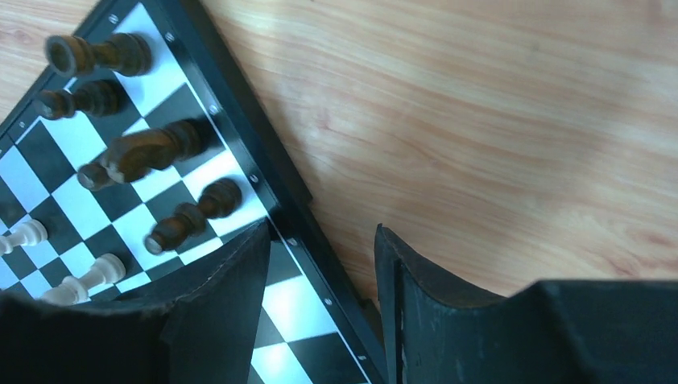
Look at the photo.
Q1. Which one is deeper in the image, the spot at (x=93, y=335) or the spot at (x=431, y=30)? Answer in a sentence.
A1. Depth comparison of the spot at (x=431, y=30) and the spot at (x=93, y=335): the farther is the spot at (x=431, y=30).

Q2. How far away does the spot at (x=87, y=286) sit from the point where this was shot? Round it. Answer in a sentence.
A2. From the lens, the spot at (x=87, y=286) is about 0.18 m away.

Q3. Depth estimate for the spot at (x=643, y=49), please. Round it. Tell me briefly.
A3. The camera depth at the spot at (x=643, y=49) is 0.10 m.

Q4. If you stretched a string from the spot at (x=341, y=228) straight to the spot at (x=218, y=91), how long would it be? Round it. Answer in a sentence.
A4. The real-world distance between the spot at (x=341, y=228) and the spot at (x=218, y=91) is approximately 0.08 m.

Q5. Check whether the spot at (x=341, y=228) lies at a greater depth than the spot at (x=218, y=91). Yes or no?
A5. Yes

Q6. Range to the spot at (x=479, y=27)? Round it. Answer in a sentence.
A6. The distance between the lens and the spot at (x=479, y=27) is 0.11 m.

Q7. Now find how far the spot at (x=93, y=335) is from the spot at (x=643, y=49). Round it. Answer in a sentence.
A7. The real-world distance between the spot at (x=643, y=49) and the spot at (x=93, y=335) is approximately 0.15 m.

